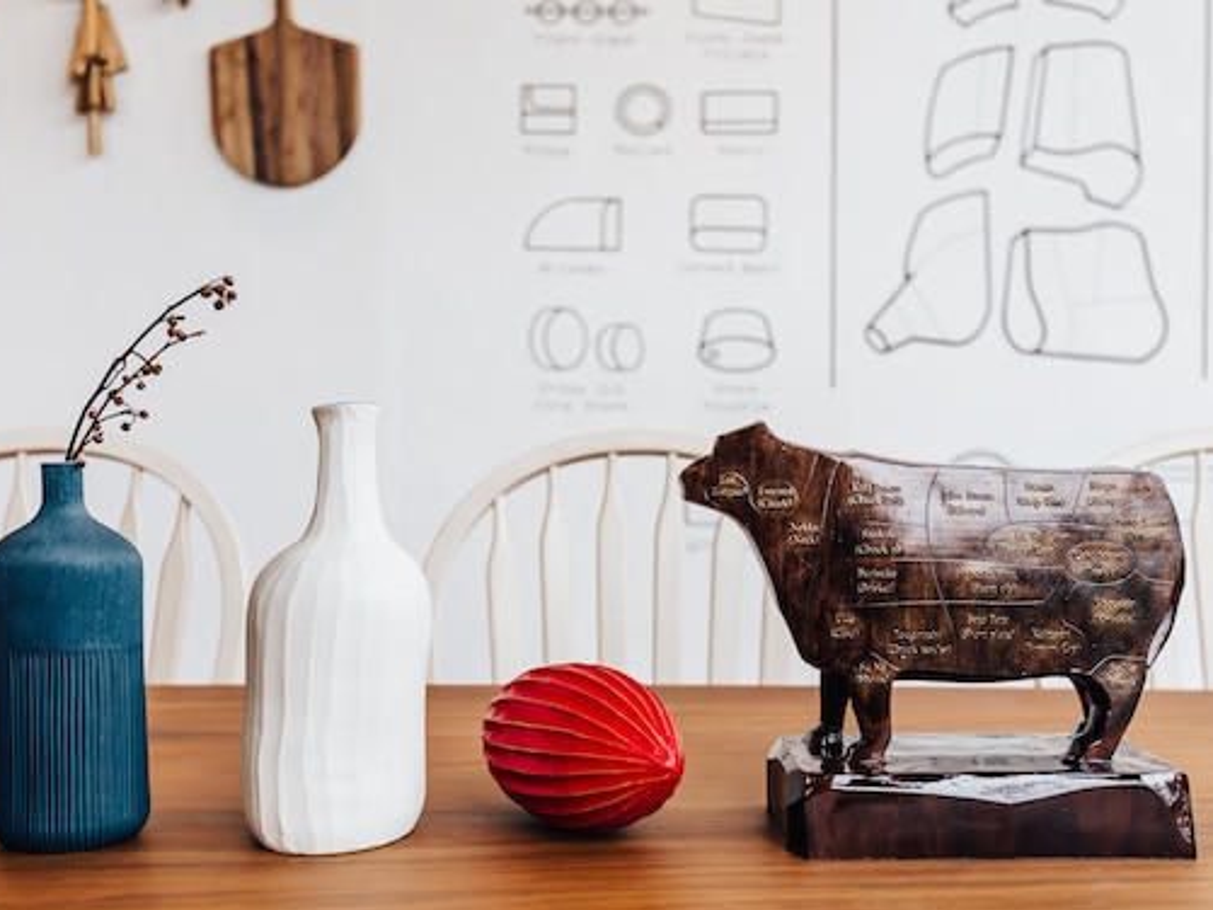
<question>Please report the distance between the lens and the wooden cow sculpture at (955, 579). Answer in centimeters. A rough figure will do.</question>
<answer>87 cm</answer>
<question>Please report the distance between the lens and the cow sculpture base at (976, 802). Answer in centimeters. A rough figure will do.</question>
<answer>84 cm</answer>
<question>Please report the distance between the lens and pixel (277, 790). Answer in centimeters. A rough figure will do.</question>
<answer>83 cm</answer>
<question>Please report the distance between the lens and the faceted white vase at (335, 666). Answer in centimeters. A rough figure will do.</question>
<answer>83 cm</answer>
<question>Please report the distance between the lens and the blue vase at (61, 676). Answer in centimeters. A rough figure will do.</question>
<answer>83 cm</answer>
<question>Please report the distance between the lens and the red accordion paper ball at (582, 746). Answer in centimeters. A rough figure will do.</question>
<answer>85 cm</answer>
